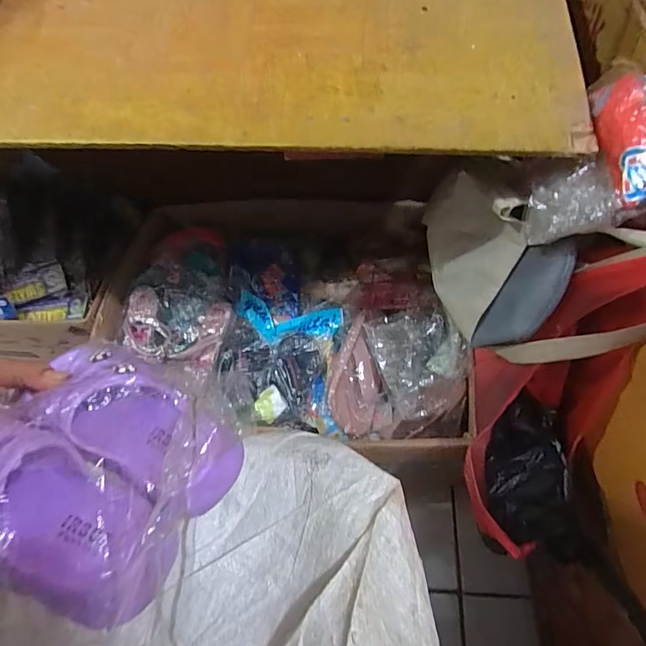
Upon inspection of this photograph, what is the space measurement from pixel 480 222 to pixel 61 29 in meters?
0.525

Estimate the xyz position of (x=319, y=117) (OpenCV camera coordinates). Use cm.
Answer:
(-0.3, -19.3, 41.0)

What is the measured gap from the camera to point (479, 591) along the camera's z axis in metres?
0.798

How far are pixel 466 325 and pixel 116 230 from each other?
0.708 meters

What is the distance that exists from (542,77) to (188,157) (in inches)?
24.03

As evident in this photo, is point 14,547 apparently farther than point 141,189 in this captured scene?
No

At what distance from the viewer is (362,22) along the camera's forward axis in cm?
47.1

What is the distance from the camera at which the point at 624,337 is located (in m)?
0.404

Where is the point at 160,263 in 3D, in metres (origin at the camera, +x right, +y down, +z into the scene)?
(-0.297, -0.110, 0.819)

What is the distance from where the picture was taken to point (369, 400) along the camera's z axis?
0.710m

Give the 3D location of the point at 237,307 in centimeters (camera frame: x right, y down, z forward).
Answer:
(-15.1, -2.8, 79.8)

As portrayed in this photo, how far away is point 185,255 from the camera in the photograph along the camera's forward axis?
0.818 m

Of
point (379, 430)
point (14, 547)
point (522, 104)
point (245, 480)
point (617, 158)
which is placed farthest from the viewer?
point (379, 430)

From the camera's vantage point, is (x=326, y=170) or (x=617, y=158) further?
(x=326, y=170)

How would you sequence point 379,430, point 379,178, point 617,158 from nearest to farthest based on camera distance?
point 617,158 → point 379,430 → point 379,178

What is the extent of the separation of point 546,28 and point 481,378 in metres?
0.409

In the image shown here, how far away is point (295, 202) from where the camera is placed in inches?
33.65

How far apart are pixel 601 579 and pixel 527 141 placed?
0.485 metres

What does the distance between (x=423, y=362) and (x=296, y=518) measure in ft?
1.139

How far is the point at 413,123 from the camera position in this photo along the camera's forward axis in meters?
0.401

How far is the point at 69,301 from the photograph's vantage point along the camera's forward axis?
2.597ft

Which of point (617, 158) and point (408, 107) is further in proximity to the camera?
point (408, 107)

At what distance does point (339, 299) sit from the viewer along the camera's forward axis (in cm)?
77.8
